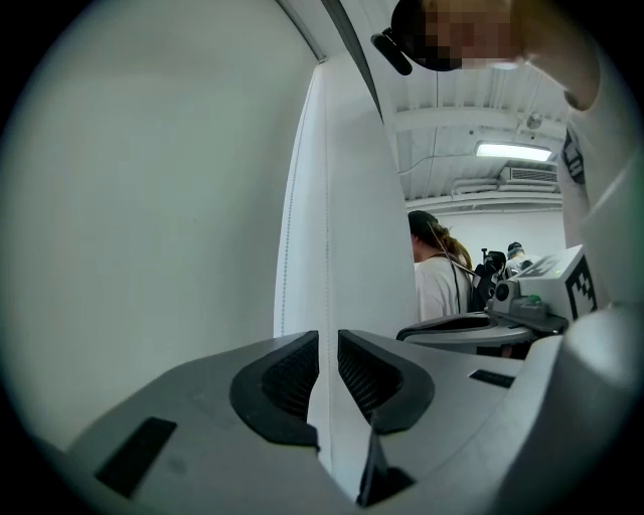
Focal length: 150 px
### What's the range from the camera to point column 449, row 162 (m)? Number only.
1.58

### Could you estimate how far point column 449, row 295 is from the camera (m)? Number only.
0.40

### Please determine how far apart point column 447, row 219 and point column 434, row 193 are. Answer in m. Number only.
0.53

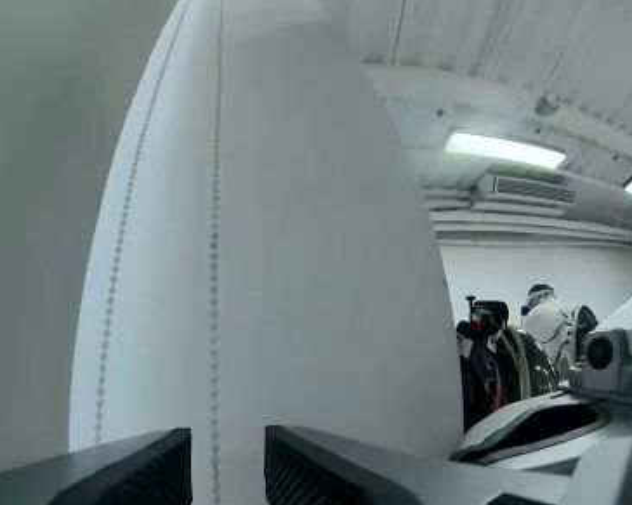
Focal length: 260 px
### What's the range from the camera to point column 443, row 122 (m)? Number only.
2.12

### Could you estimate how far point column 395, row 82 is from the camera (m)? Number only.
1.67

### Please determine how far apart point column 452, row 276 and point column 454, row 214 are. Answer in m. Number only.
0.67

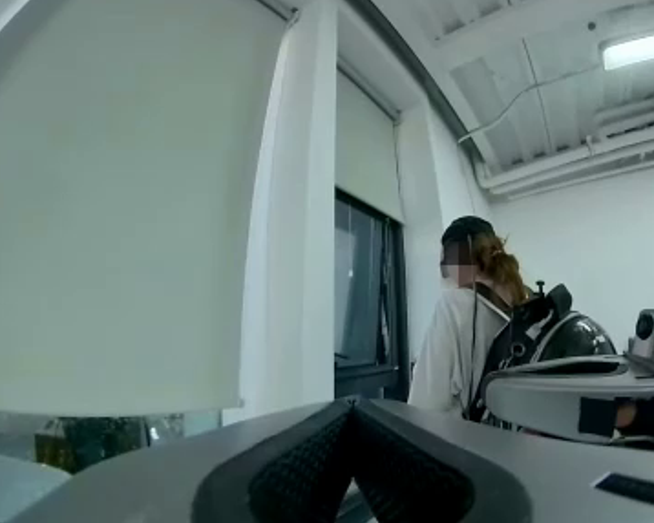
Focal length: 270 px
### What's the range from the camera to point column 243, row 33 (m)? Number only.
0.79

### Could you estimate how far point column 545, row 388 is from the camera (m)? Number only.
0.11

### Please determine how far apart point column 143, row 203 and point column 192, row 119 are. Answer in m. Number only.
0.26

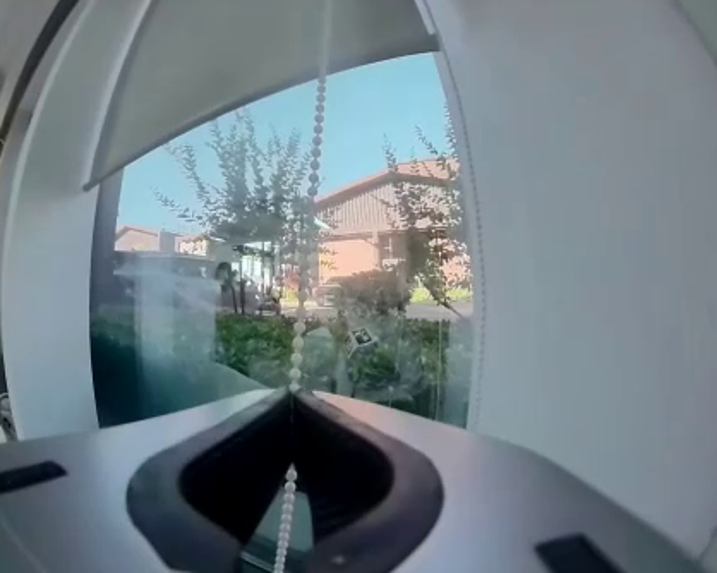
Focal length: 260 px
### What's the range from the camera to point column 79, row 148 (m)? Number only.
0.34

### Could you estimate how far point column 83, row 124 is from the camera (m)? Number only.
0.33

### Please determine how far apart point column 83, row 124 and point column 74, row 194 are. Answer in m. Number only.
0.19

